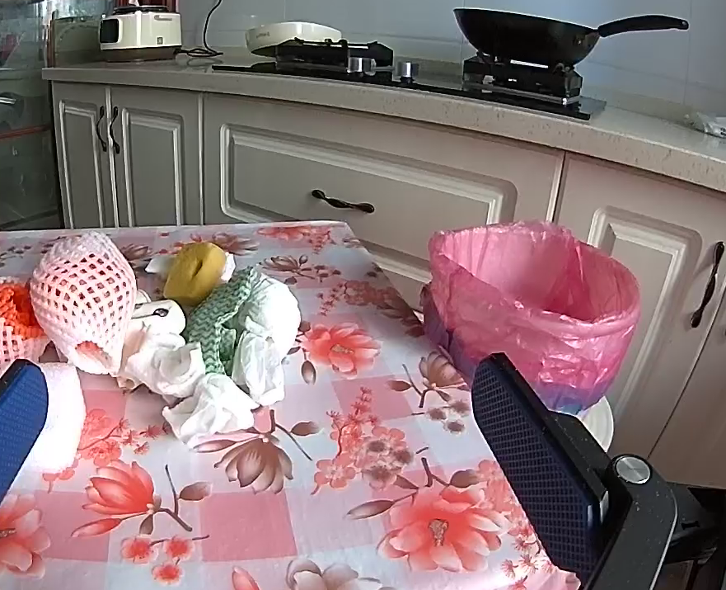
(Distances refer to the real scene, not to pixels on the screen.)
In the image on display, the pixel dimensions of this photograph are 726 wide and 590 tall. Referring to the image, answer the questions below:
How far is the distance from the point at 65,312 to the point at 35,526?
6.23 inches

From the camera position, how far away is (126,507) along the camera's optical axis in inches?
11.35

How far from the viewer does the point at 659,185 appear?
24.01 inches

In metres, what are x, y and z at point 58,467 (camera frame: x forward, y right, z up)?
(0.293, -0.201, -0.128)

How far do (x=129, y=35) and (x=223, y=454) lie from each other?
1.488 meters

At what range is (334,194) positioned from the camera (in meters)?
0.906

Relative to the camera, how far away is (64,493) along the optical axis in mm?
283

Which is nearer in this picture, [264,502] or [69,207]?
[264,502]

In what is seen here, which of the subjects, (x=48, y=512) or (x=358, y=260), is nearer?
(x=48, y=512)

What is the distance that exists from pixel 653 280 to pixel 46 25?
191.8cm

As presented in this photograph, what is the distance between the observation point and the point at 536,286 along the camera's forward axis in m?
0.613

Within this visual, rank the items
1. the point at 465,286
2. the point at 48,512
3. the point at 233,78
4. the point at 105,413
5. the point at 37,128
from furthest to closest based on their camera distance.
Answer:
the point at 37,128, the point at 233,78, the point at 465,286, the point at 105,413, the point at 48,512

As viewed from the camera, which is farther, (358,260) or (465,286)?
(358,260)

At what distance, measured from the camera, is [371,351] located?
1.590ft

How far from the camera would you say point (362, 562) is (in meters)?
0.285

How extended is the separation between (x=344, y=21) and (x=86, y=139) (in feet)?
2.795

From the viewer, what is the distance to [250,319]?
428 mm

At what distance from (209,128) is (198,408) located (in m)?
0.821

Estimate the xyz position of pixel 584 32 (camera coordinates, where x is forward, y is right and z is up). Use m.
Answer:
(0.757, 0.417, 0.435)

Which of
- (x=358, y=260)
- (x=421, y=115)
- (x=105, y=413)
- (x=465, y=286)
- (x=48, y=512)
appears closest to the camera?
(x=48, y=512)

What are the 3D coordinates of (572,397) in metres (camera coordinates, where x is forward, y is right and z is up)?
(0.451, 0.201, -0.100)

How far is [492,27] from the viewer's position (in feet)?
2.679

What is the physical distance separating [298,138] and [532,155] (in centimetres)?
43.3
